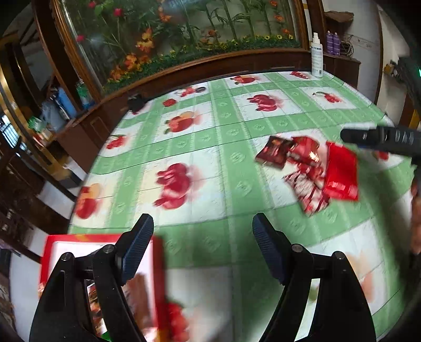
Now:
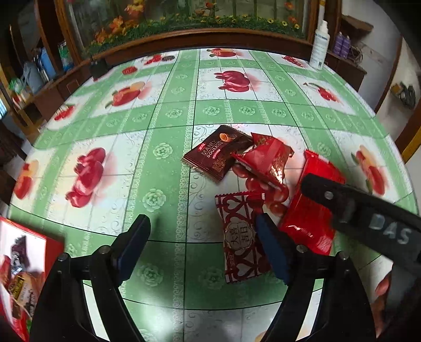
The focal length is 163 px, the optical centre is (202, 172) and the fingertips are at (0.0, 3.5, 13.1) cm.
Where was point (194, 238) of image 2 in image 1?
[278, 204]
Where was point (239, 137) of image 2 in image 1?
[285, 141]
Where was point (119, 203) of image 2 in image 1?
[216, 196]
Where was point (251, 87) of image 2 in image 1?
[278, 105]
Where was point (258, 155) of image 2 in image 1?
[301, 148]
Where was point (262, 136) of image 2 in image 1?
[299, 137]
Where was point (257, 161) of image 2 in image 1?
[302, 151]
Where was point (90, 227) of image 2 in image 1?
[192, 220]
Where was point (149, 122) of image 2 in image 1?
[216, 140]
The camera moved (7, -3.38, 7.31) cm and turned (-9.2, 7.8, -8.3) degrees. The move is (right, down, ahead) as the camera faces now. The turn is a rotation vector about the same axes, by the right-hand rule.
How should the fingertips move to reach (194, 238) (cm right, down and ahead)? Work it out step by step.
Match in image 1: (278, 204)
Lens distortion: too large to triangulate
Estimated depth: about 12.5 cm
Right of the camera: about -0.7 cm
Down from the camera: about 5.4 cm
From the fingertips = (right, down, depth) - fingertips = (-0.7, 5.4, 12.5) - (0.0, 3.5, 13.1) = (-0.7, 1.9, -0.6) cm
Would closing now pinch that exact spot? maybe
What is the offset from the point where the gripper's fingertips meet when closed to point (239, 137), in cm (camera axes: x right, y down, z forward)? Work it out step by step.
Match in image 1: (285, 141)
Lens distortion: too large to triangulate
Estimated depth: about 16.8 cm
Right of the camera = (x - centre x) * depth / focal length = (239 - 202) * 16.8 / 163 = 3.8 cm
Down from the camera = (y - centre y) * depth / focal length = (137 - 172) * 16.8 / 163 = -3.6 cm
From the fingertips = (right, down, depth) - fingertips = (3.8, -3.6, 16.8) - (0.0, 3.5, 13.1) = (3.8, -7.1, 3.7) cm
Would closing now pinch that exact spot? no
